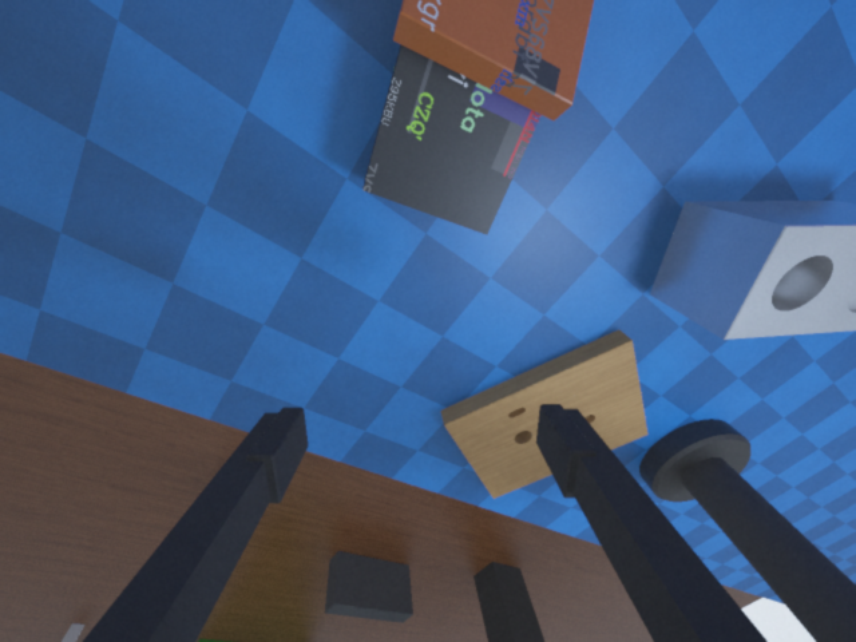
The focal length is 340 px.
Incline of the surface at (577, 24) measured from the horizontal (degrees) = 31
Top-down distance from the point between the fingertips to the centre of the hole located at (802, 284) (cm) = 18.8
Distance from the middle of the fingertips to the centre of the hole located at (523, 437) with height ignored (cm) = 14.4
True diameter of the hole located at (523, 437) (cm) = 1.4
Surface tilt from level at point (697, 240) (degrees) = 90
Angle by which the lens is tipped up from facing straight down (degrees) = 31
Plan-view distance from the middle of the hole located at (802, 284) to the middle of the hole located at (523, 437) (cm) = 16.9
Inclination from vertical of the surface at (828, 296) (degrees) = 90
